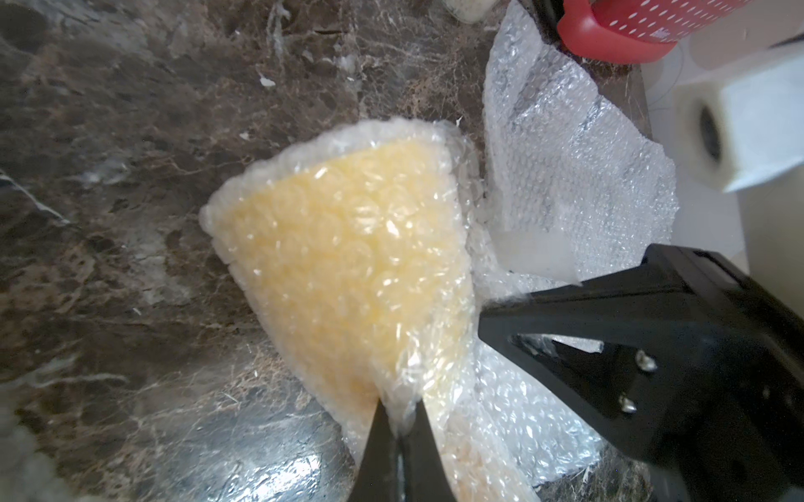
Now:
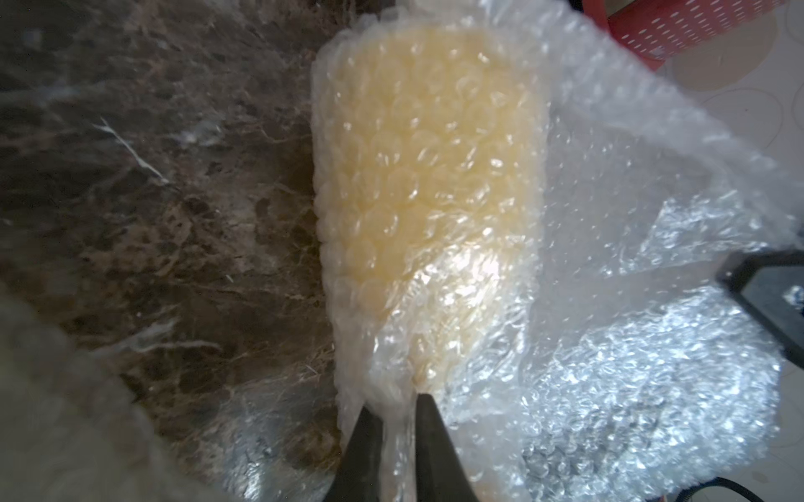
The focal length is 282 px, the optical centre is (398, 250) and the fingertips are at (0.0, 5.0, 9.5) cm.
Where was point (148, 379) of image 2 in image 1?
[47, 413]
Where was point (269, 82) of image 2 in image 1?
[181, 115]
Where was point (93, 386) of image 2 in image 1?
out of view
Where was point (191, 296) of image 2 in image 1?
[94, 331]
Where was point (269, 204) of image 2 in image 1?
[181, 235]
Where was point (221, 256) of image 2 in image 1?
[127, 290]
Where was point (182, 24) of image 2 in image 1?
[83, 69]
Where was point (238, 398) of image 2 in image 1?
[147, 428]
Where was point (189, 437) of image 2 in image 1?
[92, 468]
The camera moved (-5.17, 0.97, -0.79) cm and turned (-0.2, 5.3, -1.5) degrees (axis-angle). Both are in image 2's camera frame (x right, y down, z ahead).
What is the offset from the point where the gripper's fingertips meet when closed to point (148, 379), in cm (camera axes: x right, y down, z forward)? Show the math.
Same point in image 1: (47, 413)
Lens distortion: small
With the camera's turn undone = (47, 413) rotated by (0.2, -5.3, 1.5) degrees = (-32, 423)
Parallax in x = -32 - 148 = -180 px
Pixels from centre = -32 - 398 = -430 px
Depth = (focal length · move right - pixels from centre · move ahead) / parallax = (282 · (-5.17) - (-430) · (-0.79)) / (-180) = (-1457.94 - 339.7) / (-180) = -1797.64 / (-180) = 10.0 cm
Right of the camera ≈ -8.9 cm
Down from the camera ≈ 4.3 cm
Offset = (right, down, depth) - fingertips = (-8.9, 4.3, 10.0) - (0.0, 5.0, 9.5) = (-8.9, -0.7, 0.5) cm
Would the fingertips close on that exact spot? no
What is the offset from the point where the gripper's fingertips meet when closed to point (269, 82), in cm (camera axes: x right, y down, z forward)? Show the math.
Same point in image 1: (181, 115)
Lens distortion: small
With the camera's turn undone = (181, 115) rotated by (0.2, -5.3, 1.5) degrees = (140, 96)
Parallax in x = 140 - 269 = -129 px
Pixels from centre = 140 - 398 = -258 px
Depth = (focal length · move right - pixels from centre · move ahead) / parallax = (282 · (-5.17) - (-258) · (-0.79)) / (-129) = (-1457.94 - 203.82) / (-129) = -1661.76 / (-129) = 12.9 cm
Right of the camera ≈ -5.9 cm
Down from the camera ≈ -7.2 cm
Offset = (right, down, depth) - fingertips = (-5.9, -7.2, 12.9) - (0.0, 5.0, 9.5) = (-5.9, -12.2, 3.4) cm
Would the fingertips close on that exact spot? no
